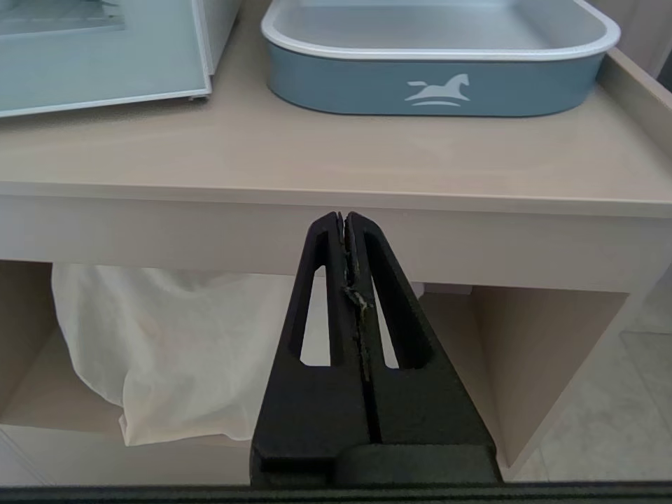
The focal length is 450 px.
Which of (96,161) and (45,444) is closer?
(96,161)

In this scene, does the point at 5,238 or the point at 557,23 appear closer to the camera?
the point at 5,238

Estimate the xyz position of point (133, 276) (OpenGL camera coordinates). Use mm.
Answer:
(-275, -32, -587)

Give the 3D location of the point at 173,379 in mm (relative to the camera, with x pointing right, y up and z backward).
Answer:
(-257, -201, -690)

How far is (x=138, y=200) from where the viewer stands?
0.359 m

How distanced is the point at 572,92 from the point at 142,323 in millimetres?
601

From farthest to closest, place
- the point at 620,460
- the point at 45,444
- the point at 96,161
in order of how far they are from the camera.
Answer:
1. the point at 620,460
2. the point at 45,444
3. the point at 96,161

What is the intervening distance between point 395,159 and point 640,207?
0.605 ft

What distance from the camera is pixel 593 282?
418 mm

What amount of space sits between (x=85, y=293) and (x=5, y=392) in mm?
308

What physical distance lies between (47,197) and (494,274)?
391 mm

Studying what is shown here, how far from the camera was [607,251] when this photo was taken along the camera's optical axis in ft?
1.270

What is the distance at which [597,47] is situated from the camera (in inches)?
16.12

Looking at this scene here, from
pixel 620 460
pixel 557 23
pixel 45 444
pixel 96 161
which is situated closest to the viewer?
pixel 96 161

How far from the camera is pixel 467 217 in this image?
0.360 meters

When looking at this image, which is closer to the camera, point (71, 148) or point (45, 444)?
point (71, 148)

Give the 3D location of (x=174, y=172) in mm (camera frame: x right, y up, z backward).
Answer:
(-133, 65, -358)

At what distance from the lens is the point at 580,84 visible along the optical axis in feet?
1.418

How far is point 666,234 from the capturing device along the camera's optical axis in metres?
0.372

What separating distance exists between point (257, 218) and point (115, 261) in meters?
0.161

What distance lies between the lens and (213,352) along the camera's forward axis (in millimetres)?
657

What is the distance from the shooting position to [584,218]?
0.360 metres

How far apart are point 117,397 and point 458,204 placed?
25.41 inches
